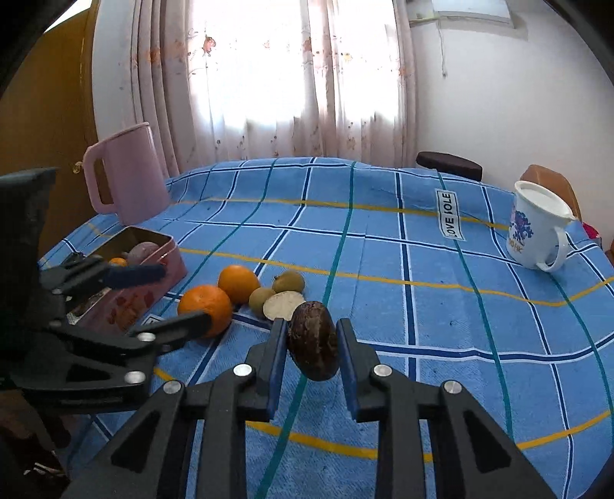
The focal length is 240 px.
depth of pixel [386, 403] ... 6.1cm
which nearer pixel [460, 251] or pixel [365, 110] ... pixel [460, 251]
camera-to-pixel [246, 137] distance ... 109.1cm
